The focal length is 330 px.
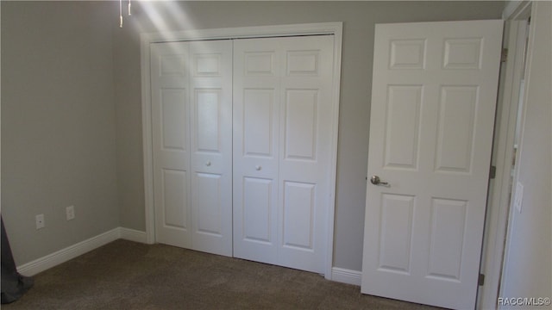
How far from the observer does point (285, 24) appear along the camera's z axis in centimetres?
268

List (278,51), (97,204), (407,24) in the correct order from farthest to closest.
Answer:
(97,204)
(278,51)
(407,24)

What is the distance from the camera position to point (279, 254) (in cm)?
296

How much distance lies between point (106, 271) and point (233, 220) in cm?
113

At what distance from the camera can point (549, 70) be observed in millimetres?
1351

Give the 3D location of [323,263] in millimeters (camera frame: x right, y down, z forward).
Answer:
(404, 921, 2822)

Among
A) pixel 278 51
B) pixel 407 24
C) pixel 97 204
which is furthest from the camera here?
pixel 97 204

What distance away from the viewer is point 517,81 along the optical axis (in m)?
2.12

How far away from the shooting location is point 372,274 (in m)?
2.54

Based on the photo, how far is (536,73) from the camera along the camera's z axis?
1503 millimetres

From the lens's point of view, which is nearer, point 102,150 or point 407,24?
point 407,24

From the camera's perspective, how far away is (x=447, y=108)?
2.26 m

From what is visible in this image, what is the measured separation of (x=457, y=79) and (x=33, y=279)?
345cm

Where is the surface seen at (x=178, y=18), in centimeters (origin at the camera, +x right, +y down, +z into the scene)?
(-87, -123, 301)

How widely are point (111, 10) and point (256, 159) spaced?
6.72 feet

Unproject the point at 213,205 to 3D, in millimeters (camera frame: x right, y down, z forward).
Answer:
(-589, 475, 3150)

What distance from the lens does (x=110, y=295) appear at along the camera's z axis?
2.47 meters

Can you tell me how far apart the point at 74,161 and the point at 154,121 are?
0.78m

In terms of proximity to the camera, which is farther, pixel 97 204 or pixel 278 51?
pixel 97 204

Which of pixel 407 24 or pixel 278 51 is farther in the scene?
pixel 278 51

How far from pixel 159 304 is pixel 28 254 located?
122 cm

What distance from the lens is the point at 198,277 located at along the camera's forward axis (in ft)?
9.05

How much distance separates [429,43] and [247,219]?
6.60ft
